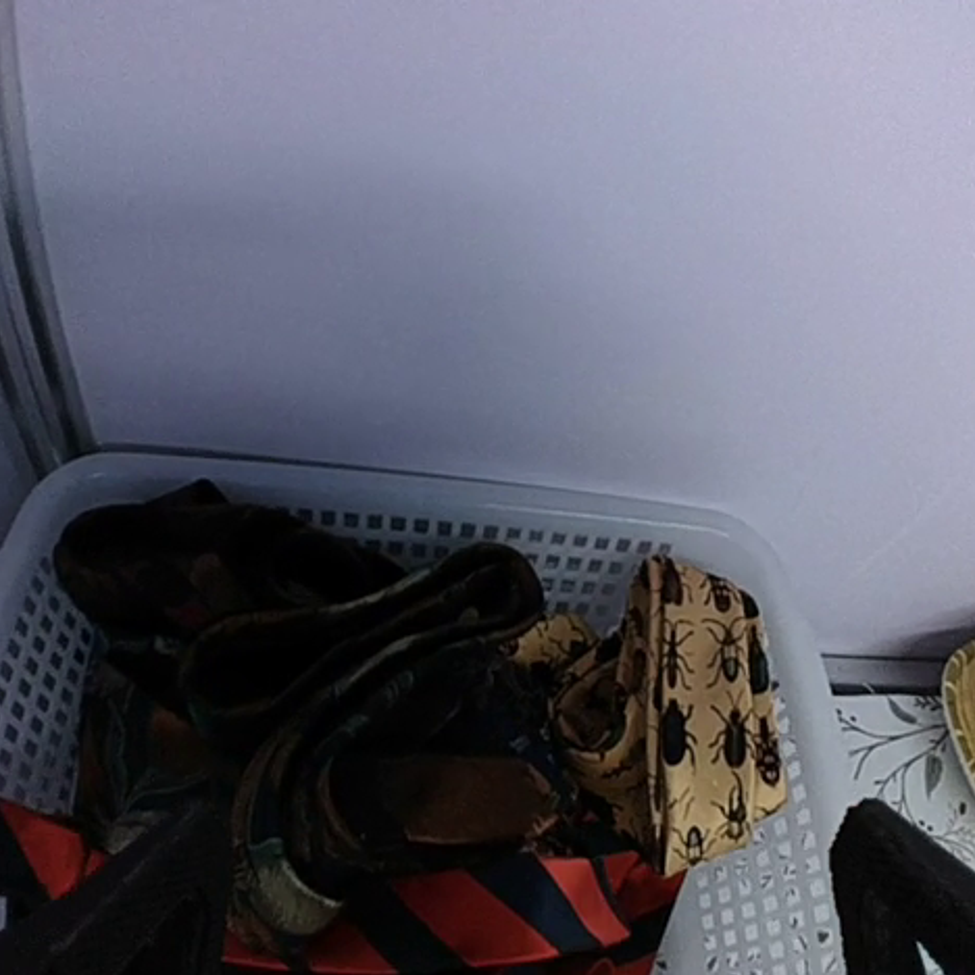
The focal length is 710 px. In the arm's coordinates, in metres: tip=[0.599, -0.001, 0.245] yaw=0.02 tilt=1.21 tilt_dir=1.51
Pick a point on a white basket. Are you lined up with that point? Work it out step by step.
White basket: at (753, 928)
Spot straight below the gripper: (443, 948)
Gap right in the image ≈ 0.132 m
Gap up in the image ≈ 0.010 m
Image right, in the arm's axes = (cos(yaw), sin(yaw)) = (cos(0.02), sin(0.02)) = (1.000, 0.020)
Image up, in the arm's axes = (-sin(yaw), cos(yaw)) = (-0.020, 1.000)
Move = gap right · image right + gap up · image up = 0.132 · (1.000, 0.020) + 0.010 · (-0.020, 1.000) = (0.132, 0.013) m
New position = tip + move = (0.599, -0.001) + (0.132, 0.013) = (0.731, 0.012) m
Distance to move = √(0.132² + 0.013²) = 0.133 m
Lined up (within 0.02 m)? 0.133 ≥ 0.02, so no
